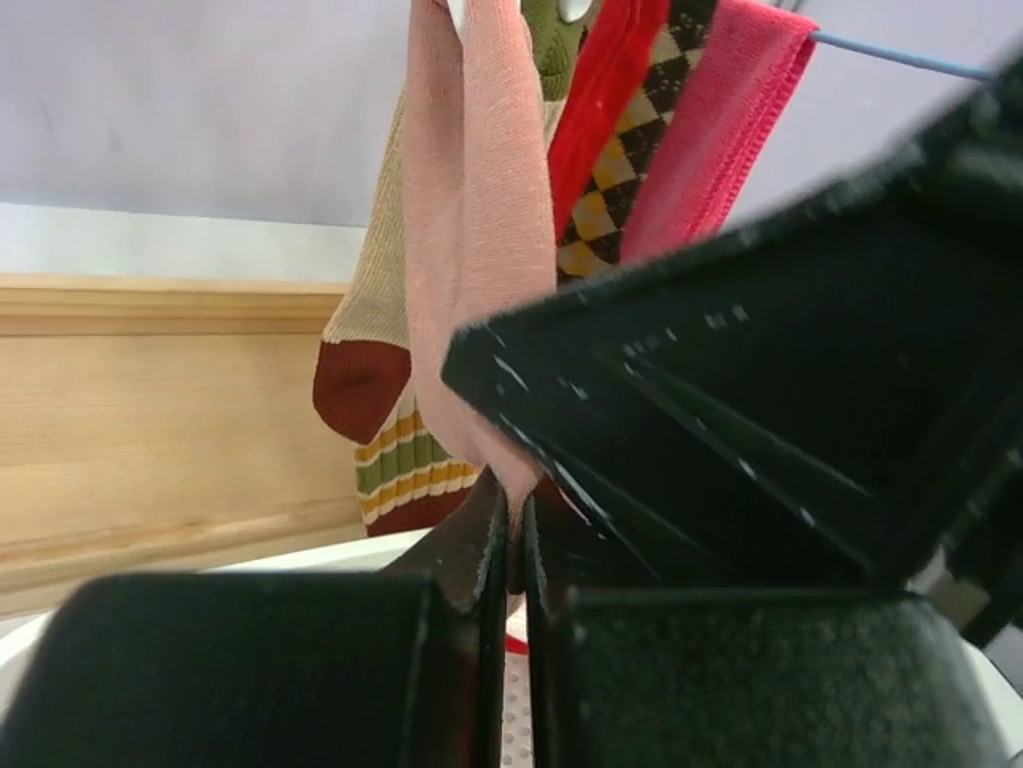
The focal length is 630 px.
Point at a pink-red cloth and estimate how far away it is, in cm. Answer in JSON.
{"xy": [758, 52], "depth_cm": 27.2}
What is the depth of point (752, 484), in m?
0.085
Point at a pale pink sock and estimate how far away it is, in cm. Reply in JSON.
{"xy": [473, 159], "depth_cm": 11.9}
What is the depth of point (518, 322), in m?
0.106
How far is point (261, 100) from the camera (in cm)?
59.6
